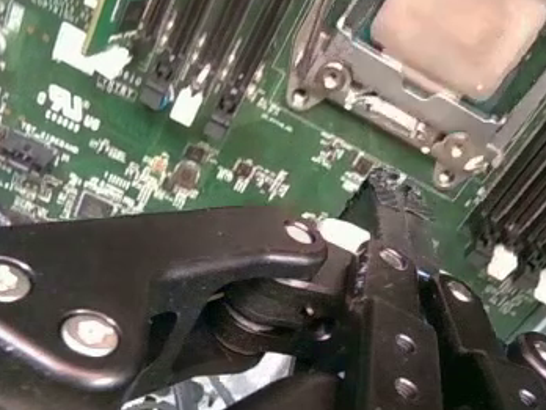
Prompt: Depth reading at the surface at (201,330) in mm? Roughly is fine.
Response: 108 mm

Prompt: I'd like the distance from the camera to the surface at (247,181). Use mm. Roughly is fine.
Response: 218 mm

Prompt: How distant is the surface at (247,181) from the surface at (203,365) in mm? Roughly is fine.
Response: 118 mm

